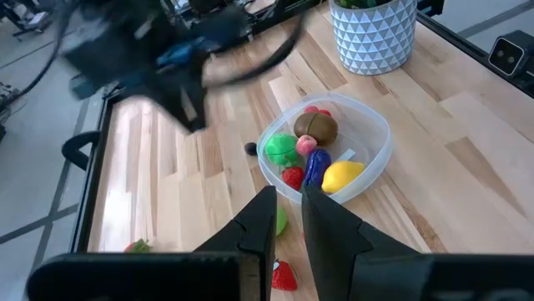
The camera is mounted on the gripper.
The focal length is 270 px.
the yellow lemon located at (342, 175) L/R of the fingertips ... Right
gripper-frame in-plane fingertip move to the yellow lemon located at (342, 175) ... Right: 3 inches and down: 3 inches
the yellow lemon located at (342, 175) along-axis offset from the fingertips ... 8 inches
